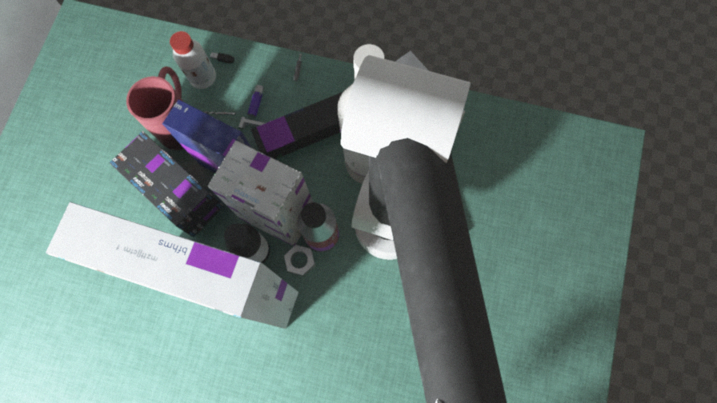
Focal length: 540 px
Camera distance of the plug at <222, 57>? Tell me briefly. Close to 86.2 cm.
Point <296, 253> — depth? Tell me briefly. The depth is 78.0 cm.
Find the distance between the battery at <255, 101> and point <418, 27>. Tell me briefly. It comes to 95.6 cm.
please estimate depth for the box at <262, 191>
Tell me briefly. It's roughly 63.7 cm from the lens.
